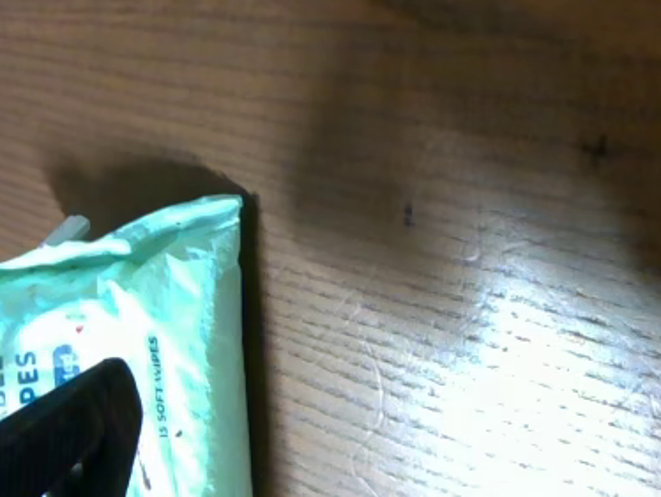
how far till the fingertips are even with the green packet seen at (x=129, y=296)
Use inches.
0.9 inches
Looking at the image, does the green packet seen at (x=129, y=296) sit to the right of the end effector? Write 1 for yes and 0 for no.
0
